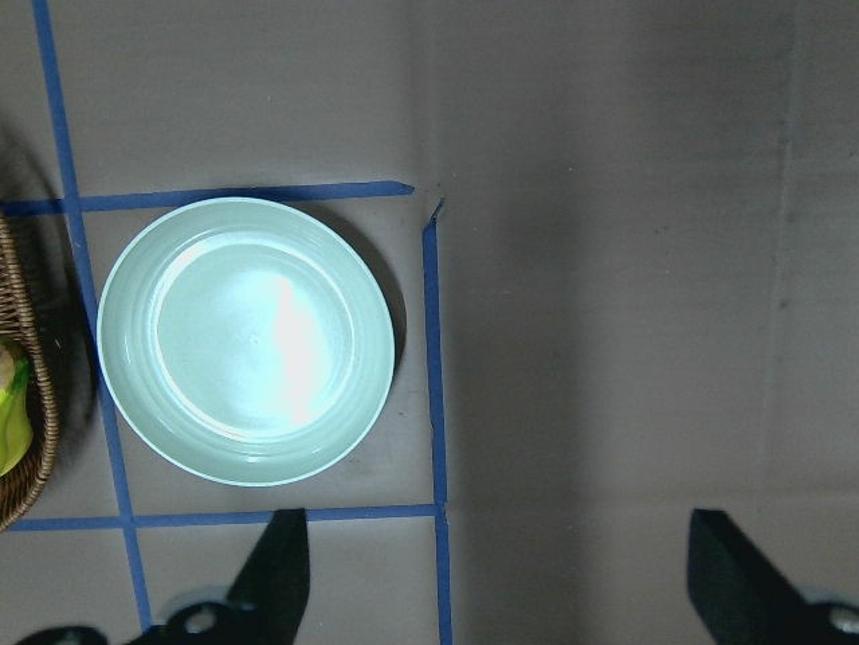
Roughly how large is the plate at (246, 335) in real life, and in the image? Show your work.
Real size ≈ 19.8 cm
Edge pixels: (139, 235), (352, 448)
Size in pixels = sqrt((352 - 139)^2 + (448 - 235)^2) = 301 px
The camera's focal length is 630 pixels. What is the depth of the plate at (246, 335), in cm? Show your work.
Depth = focal length * real size / size in pixels = 630 * 19.8 / 301 = 41.4 cm
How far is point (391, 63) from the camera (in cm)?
39.5
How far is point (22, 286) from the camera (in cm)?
39.5
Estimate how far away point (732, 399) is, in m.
0.455
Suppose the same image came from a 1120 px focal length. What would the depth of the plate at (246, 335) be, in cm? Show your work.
Depth = focal length * real size / size in pixels = 1120 * 19.8 / 301 = 73.7 cm
